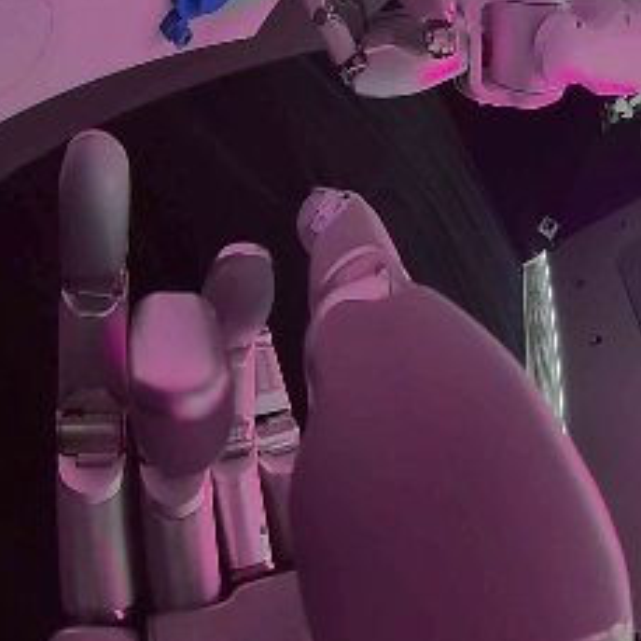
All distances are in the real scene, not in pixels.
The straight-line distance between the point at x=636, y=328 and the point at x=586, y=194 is 3.6 ft.
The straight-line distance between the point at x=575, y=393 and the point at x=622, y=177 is 5.3 ft.
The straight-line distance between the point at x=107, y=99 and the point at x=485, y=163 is 9.6 ft.
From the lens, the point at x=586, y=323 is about 7.0 ft away.
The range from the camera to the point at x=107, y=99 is 1.0 ft.
